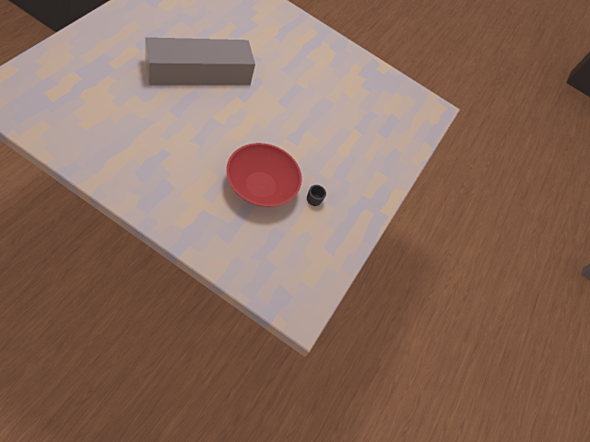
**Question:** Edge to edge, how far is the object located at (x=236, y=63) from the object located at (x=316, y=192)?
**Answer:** Around 0.280 metres

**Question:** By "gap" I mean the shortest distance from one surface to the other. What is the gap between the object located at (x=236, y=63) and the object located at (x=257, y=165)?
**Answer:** Around 0.180 metres

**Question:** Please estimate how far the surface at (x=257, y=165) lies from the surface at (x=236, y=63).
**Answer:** Around 0.216 metres

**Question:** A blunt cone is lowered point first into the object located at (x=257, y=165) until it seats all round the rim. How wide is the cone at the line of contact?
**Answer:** Around 0.129 metres

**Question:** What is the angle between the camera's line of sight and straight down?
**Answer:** Around 33°

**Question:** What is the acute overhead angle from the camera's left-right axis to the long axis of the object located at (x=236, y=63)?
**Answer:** Around 14°

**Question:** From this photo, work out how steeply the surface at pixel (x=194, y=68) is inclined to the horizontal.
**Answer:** Around 89°

